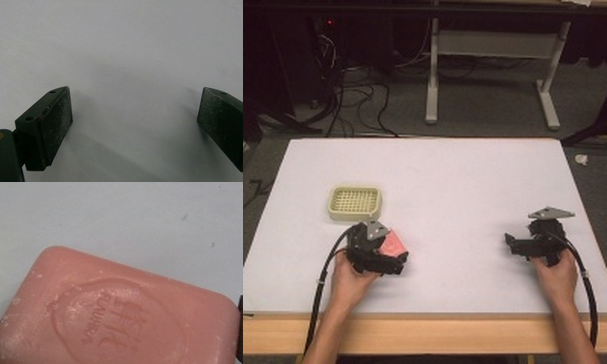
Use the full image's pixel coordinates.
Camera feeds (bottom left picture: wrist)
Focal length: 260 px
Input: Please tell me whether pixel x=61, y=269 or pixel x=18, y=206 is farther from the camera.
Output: Pixel x=18, y=206.
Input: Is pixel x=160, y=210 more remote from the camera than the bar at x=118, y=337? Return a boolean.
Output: True
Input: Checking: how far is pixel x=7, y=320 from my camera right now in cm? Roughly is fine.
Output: ~7 cm.
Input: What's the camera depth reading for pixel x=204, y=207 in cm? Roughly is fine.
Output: ~16 cm.
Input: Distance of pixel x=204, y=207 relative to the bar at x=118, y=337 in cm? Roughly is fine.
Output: ~11 cm.
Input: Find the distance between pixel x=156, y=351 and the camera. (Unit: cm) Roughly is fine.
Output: ~8 cm.
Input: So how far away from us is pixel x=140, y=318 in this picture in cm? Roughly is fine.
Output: ~9 cm.
